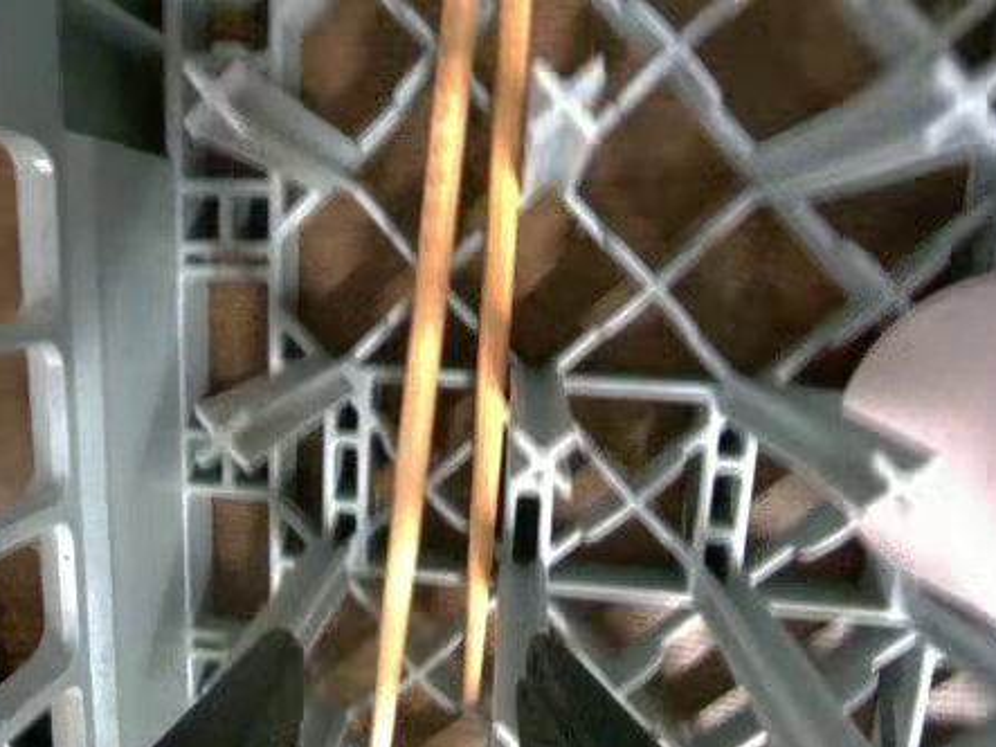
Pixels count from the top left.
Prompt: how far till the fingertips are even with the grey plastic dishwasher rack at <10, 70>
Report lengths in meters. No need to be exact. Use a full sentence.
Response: The grey plastic dishwasher rack at <10, 70> lies ahead of the gripper tips, along the gripper axis, by 0.08 meters.

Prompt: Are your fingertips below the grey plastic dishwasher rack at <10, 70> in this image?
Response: Yes.

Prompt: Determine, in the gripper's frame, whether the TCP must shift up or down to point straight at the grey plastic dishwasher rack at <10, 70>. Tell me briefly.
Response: The gripper should go up.

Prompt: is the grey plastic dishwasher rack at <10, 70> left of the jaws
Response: yes

